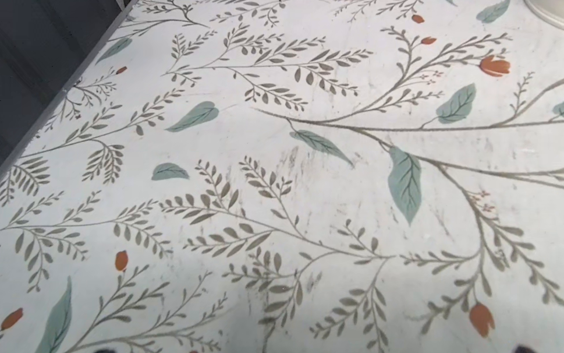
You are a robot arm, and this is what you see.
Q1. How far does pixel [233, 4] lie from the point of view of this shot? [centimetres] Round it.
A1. ~30cm

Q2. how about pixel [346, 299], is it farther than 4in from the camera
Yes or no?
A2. yes

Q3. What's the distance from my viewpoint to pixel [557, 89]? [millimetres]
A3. ~183mm

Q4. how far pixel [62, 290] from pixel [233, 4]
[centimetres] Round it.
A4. ~22cm

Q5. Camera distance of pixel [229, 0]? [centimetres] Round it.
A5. ~31cm

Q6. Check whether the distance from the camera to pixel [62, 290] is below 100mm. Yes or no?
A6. no

